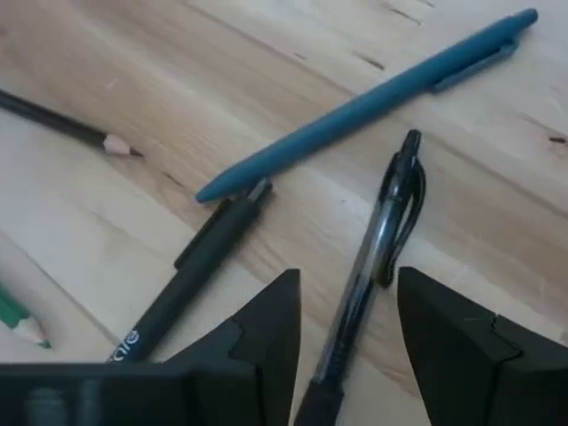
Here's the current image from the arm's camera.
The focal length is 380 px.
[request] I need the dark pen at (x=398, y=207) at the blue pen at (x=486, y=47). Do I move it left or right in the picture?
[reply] right
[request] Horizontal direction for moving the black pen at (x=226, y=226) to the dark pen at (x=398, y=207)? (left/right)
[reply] right
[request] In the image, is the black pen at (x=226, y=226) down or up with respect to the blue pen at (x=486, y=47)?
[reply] down
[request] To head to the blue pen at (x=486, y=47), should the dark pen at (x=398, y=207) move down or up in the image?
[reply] up
